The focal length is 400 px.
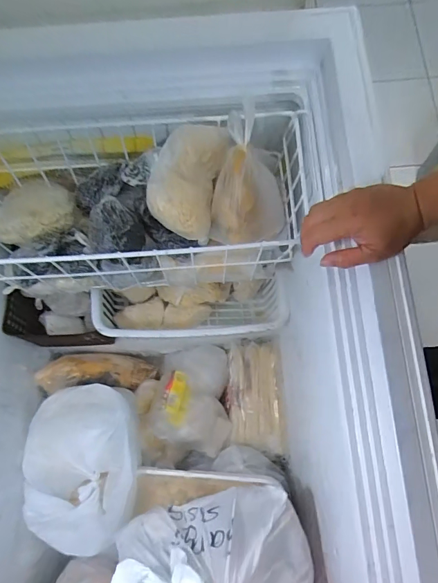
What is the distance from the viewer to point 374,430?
0.427 meters

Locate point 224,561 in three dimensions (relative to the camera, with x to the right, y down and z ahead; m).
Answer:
(0.007, 0.359, 0.491)

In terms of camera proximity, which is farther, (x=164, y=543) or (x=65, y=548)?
(x=65, y=548)

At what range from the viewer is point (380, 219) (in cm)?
42.3

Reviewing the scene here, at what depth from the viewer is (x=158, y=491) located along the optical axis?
700 mm

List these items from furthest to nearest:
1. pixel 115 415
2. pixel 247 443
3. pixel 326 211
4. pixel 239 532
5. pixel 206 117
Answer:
pixel 247 443
pixel 115 415
pixel 206 117
pixel 239 532
pixel 326 211

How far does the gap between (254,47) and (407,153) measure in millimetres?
1234

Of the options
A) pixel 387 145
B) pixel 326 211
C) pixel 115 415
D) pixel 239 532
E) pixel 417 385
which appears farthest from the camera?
pixel 387 145

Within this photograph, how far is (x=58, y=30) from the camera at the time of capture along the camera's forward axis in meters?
0.562

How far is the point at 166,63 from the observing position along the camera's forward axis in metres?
0.591

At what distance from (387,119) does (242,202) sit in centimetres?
131.4

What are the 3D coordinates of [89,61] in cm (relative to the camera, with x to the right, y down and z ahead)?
(-17.6, -30.4, 57.9)

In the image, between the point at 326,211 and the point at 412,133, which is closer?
the point at 326,211

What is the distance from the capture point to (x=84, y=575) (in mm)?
695

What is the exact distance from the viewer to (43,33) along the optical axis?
1.846ft

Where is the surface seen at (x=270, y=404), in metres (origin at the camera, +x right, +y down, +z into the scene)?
(0.108, 0.242, 0.821)

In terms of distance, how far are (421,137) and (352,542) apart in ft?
5.095

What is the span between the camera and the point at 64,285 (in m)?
0.666

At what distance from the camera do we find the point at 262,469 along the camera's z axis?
2.406ft

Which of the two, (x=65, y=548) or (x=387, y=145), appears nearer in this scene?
(x=65, y=548)

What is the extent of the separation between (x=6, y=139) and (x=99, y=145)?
0.448 ft

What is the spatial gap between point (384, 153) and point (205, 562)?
156.2cm

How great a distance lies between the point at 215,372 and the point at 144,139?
1.551ft
